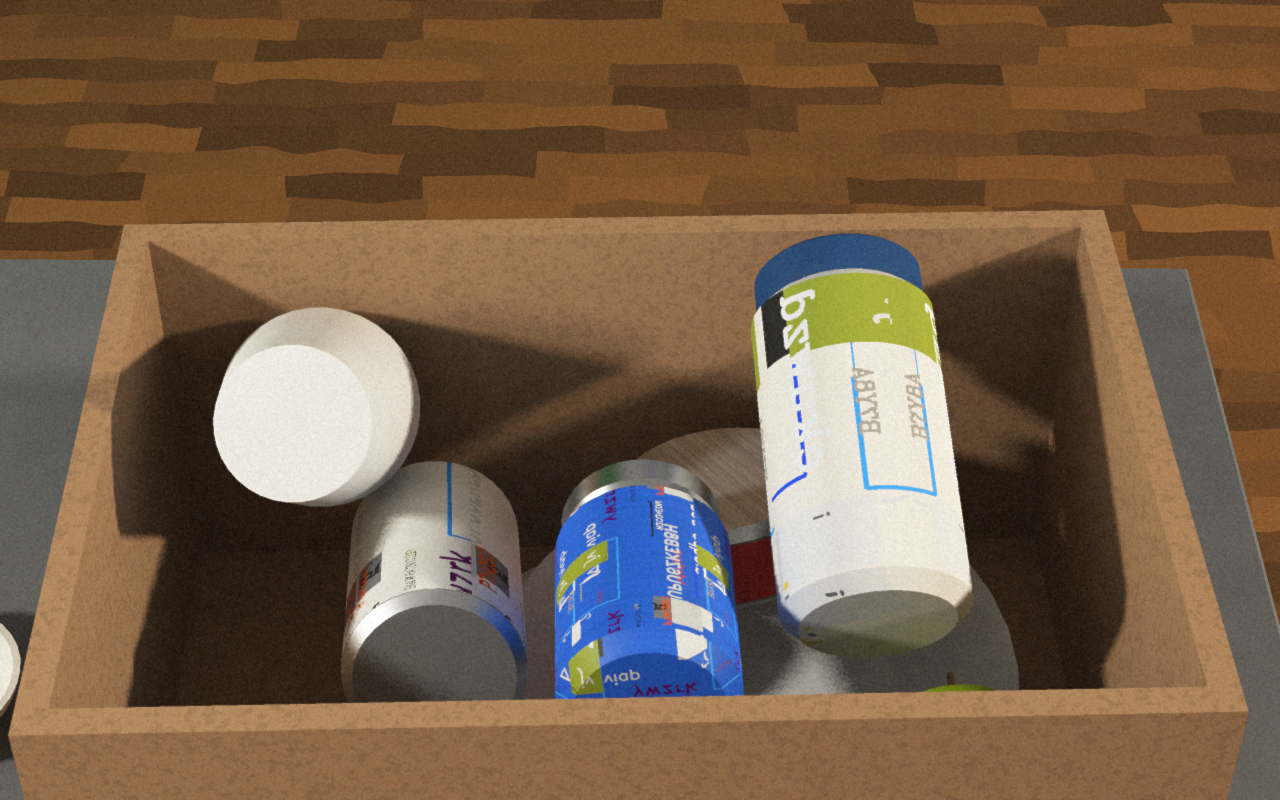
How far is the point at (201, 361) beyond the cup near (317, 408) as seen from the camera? 13.0 centimeters.
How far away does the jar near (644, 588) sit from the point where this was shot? 80.0 centimeters.
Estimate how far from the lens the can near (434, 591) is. 84.2 centimeters.
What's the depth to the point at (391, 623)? 84.1 centimeters.
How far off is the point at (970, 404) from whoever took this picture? 98.8 centimeters.
